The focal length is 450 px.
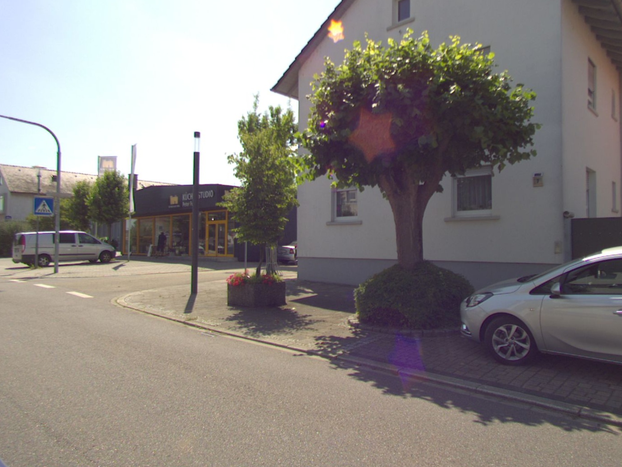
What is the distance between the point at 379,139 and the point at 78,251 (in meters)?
23.7

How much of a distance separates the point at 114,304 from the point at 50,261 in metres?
16.2

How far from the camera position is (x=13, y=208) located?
58.9 metres

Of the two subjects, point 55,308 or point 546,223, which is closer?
point 546,223

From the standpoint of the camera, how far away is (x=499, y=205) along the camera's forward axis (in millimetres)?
10302

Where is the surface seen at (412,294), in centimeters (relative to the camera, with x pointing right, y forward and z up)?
(172, 752, -100)

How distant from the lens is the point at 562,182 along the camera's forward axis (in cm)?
936

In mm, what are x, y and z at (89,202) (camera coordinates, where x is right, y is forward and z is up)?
(-13666, 28801, 1873)

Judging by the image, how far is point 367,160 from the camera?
805 centimetres

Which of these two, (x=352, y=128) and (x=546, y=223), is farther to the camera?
(x=546, y=223)

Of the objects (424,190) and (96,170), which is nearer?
(424,190)

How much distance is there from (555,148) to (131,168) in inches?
973

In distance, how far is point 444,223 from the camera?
36.5 feet

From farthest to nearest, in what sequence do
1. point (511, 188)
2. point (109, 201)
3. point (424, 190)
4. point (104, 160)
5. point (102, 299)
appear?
point (104, 160)
point (109, 201)
point (102, 299)
point (511, 188)
point (424, 190)

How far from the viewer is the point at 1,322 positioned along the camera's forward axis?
895 cm

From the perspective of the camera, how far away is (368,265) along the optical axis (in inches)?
514

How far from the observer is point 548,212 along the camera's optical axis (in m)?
9.54

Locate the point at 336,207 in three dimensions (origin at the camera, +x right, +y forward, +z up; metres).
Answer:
(0.83, 14.20, 0.79)

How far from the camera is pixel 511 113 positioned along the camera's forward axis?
6.77m

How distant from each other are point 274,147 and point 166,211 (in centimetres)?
2132

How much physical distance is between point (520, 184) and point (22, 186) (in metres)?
66.8

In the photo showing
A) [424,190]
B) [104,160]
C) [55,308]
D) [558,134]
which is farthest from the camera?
[104,160]

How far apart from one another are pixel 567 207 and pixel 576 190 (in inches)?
34.4
